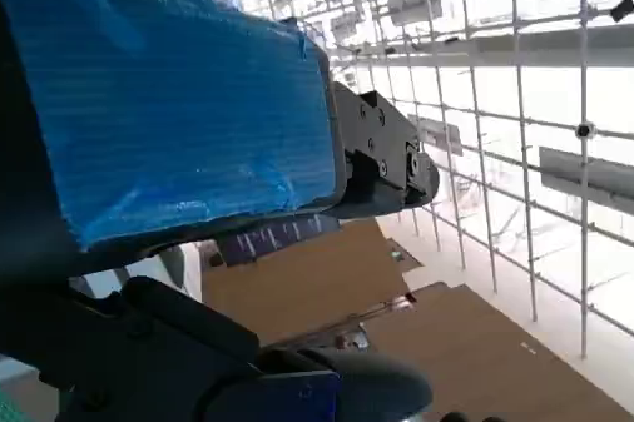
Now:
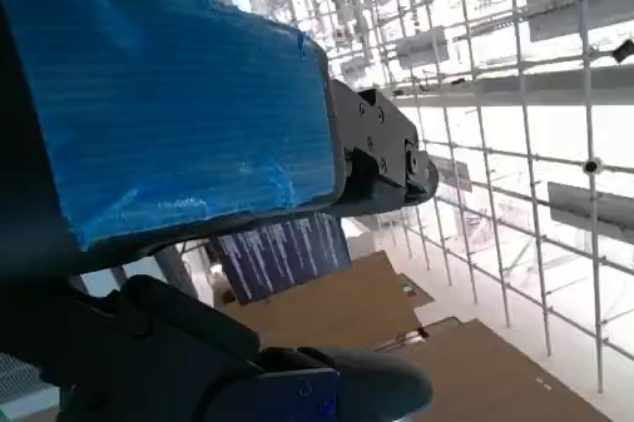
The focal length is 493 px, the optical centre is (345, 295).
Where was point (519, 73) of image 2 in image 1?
[514, 32]
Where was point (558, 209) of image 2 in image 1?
[548, 175]
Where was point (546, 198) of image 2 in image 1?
[537, 163]
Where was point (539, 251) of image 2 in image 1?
[528, 216]
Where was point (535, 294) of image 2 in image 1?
[523, 260]
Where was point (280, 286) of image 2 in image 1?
[262, 249]
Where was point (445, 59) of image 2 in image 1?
[438, 16]
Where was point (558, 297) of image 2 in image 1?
[545, 263]
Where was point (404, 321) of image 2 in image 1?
[392, 289]
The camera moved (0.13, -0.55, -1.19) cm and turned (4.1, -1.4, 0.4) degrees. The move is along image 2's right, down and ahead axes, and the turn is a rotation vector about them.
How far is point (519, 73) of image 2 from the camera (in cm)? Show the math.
In image 1: (514, 32)
Lens distortion: small
Corrected for the turn = (514, 32) rotated by (-4.1, 1.4, -0.4) degrees = (520, 73)
Shift in x = 520 − 519 = 1 px, too small to triangulate
Estimated depth ≈ 325.9 cm
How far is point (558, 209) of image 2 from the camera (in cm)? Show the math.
In image 1: (548, 175)
Lens distortion: small
Corrected for the turn = (548, 175) rotated by (-4.1, 1.4, -0.4) degrees = (558, 209)
Shift in x = 558 − 558 = 0 px, too small to triangulate
Estimated depth ≈ 341.4 cm
